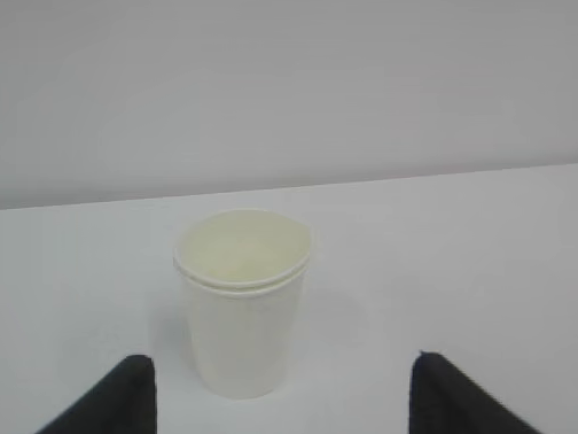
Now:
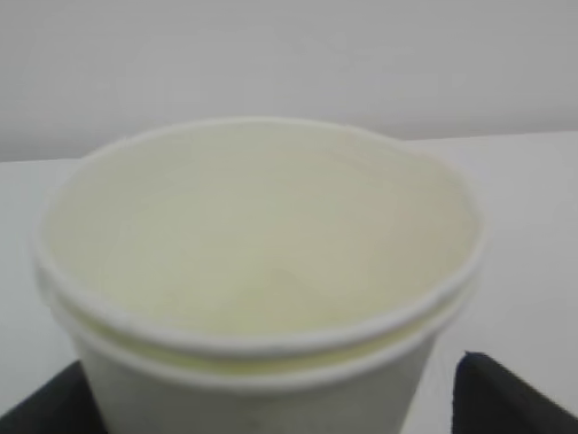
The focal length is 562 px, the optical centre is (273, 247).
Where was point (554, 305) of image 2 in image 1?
[400, 281]
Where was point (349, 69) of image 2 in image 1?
[306, 140]
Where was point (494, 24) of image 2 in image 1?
[396, 112]
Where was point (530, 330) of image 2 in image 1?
[384, 293]
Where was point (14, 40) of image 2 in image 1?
[105, 132]
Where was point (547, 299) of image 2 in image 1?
[398, 278]
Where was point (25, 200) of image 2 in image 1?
[117, 227]
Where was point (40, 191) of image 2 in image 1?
[124, 221]
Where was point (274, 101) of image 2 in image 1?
[259, 160]
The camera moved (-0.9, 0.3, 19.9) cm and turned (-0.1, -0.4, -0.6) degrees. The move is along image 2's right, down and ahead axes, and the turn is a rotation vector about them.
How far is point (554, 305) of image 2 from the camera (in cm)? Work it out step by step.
Match in image 1: (400, 281)
Lens distortion: small
Corrected for the turn = (400, 281) rotated by (0.1, 0.4, 0.6) degrees = (404, 281)
Shift in x = 404 - 554 = -150 px
Pixels from centre = 404 - 273 = 131 px
Depth = (focal length · move right - pixels from centre · move ahead) / shift = (562 · (-0.9) - 131 · 19.9) / (-150) = (-505.8 - 2606.9) / (-150) = -3112.7 / (-150) = 20.8 cm
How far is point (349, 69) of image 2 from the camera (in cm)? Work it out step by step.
Match in image 1: (306, 140)
Lens distortion: small
Corrected for the turn = (306, 140) rotated by (0.1, 0.4, 0.6) degrees = (311, 139)
Shift in y = 139 - 69 = 70 px
Pixels from centre = 139 - 247 = -108 px
Depth = (focal length · move down - pixels from centre · move ahead) / shift = (562 · 0.3 - (-108) · 19.9) / 70 = (168.6 - (-2149.2)) / 70 = 2317.8 / 70 = 33.1 cm
